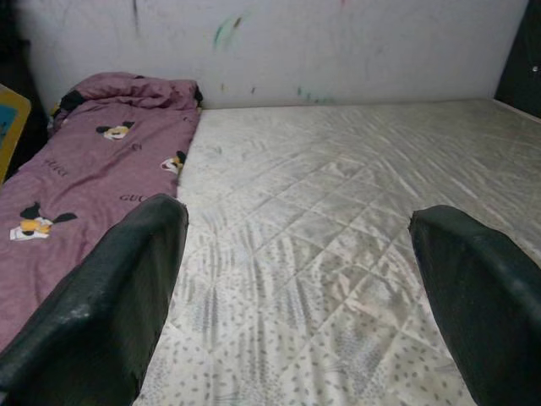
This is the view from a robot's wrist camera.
Is the point at (210, 128) out past 300 cm from the camera? Answer: No.
For this image, determine the depth of the point at (465, 147). Use a full sentence. Answer: The camera is separated from the point at (465, 147) by 108.9 cm.
is the point at (462, 201) closer than 160 cm to the camera Answer: Yes.
How far away from the viewer does the bare mattress at (338, 228) sit? Use a full sentence. Answer: From the viewpoint of this photo, the bare mattress at (338, 228) is 73.5 cm away.
How far away from the viewer does the point at (308, 297) sit? Use a full sentence. Answer: The scene depth at the point at (308, 297) is 58.1 cm.
I need to know which is nearer the camera, the point at (110, 101) or the point at (306, 162). Use a full sentence. Answer: Of the point at (110, 101) and the point at (306, 162), the lower depth value goes to the point at (306, 162).
is the point at (165, 96) further away than 60 cm from cam Answer: Yes.
distance from the bare mattress at (338, 228) to the point at (462, 201)? Use a full sentence. Answer: Taking depth into account, the bare mattress at (338, 228) and the point at (462, 201) are 33.2 cm apart.
